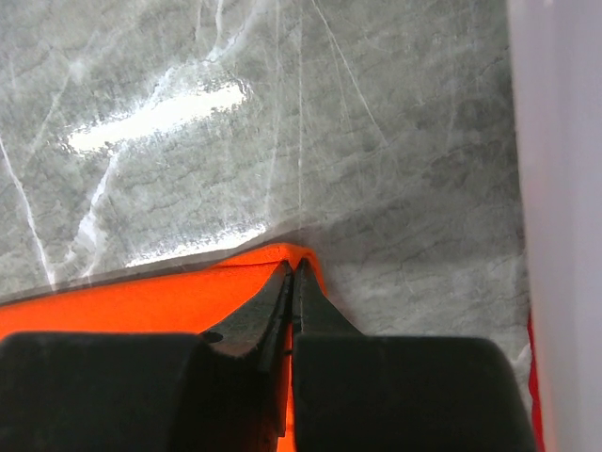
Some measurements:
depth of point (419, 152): 13.5 centimeters
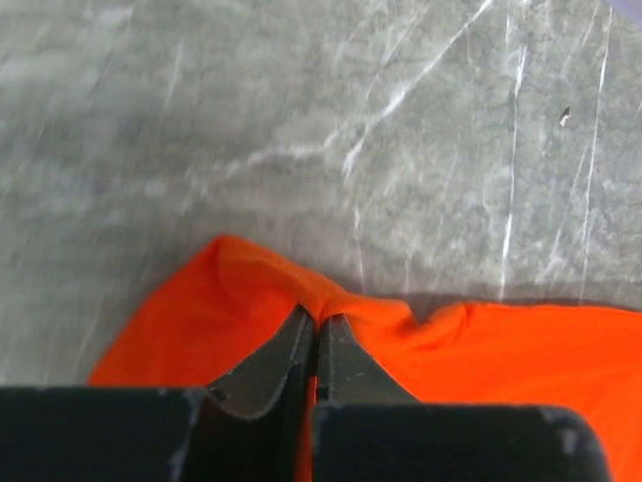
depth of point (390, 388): 8.0 centimeters
